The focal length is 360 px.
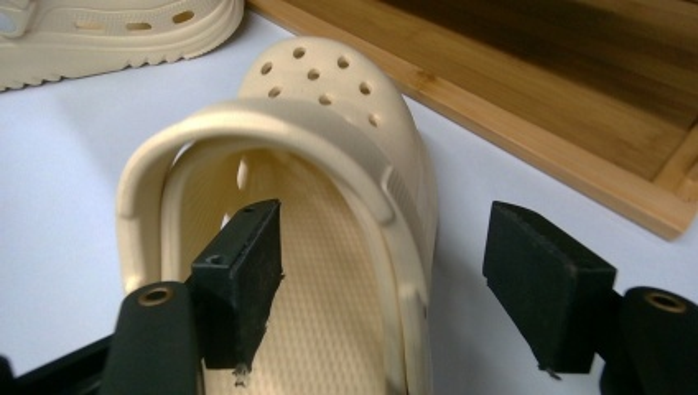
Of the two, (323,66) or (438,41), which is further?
(438,41)

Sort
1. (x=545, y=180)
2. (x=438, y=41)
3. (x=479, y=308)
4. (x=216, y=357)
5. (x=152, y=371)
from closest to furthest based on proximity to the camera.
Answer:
(x=152, y=371) < (x=216, y=357) < (x=479, y=308) < (x=545, y=180) < (x=438, y=41)

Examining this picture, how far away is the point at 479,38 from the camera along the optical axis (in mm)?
270

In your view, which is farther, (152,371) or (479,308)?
(479,308)

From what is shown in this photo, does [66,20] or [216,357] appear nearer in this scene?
[216,357]

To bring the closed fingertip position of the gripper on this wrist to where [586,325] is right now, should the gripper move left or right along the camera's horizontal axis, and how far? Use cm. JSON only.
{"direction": "right", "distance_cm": 3.7}

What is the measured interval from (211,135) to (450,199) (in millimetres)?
141

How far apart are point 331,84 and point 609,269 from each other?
130mm

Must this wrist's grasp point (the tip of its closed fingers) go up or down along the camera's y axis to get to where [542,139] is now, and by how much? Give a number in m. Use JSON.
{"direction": "up", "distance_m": 0.040}

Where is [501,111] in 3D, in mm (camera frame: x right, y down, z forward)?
(95, -54, 221)

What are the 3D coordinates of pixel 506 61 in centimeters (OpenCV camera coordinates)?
(11.2, -9.6, 25.2)

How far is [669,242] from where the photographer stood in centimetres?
17.2

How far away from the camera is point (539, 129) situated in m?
0.210

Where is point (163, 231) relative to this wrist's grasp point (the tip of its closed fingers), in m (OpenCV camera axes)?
(-0.069, 0.005, 0.004)

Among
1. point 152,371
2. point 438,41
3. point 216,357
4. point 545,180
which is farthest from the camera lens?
point 438,41

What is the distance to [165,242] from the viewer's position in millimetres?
117

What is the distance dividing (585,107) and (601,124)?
0.051 feet

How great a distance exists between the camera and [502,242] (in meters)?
0.092

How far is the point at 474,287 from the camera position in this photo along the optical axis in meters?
0.171

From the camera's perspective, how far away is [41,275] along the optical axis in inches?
8.03

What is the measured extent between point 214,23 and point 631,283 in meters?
0.331

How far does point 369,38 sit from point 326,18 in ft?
0.166

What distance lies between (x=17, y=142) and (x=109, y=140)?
0.080 m

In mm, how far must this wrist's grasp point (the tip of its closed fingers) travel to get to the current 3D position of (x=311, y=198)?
69

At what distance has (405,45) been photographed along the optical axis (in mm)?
274

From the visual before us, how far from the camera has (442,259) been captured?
0.182 m

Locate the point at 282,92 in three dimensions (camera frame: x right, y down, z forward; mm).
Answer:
(-30, -48, 164)
